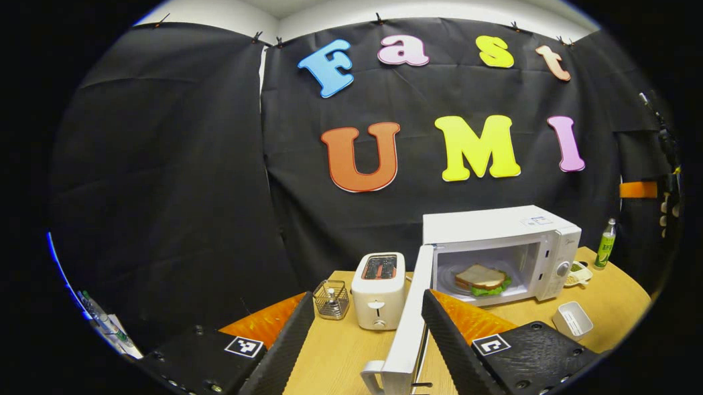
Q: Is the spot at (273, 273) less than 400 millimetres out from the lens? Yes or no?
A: no
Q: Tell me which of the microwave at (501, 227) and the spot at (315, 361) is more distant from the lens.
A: the microwave at (501, 227)
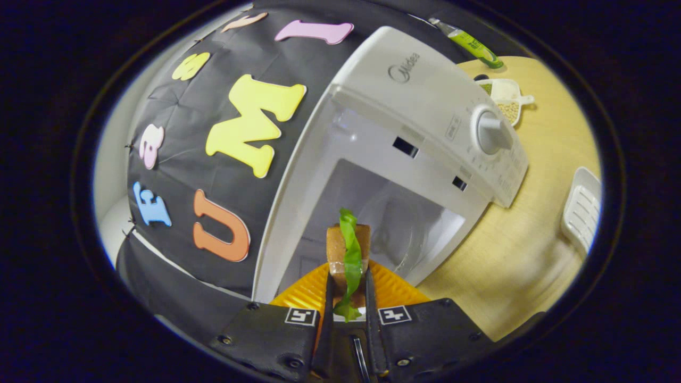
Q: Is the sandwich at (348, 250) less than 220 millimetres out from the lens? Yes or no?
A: yes
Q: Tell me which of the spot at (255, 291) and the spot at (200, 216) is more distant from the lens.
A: the spot at (200, 216)
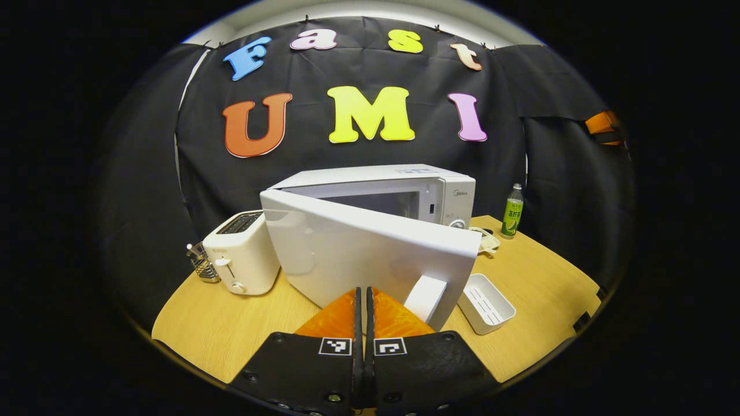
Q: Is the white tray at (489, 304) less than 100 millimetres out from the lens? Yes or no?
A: no
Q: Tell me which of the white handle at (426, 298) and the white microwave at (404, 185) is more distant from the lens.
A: the white microwave
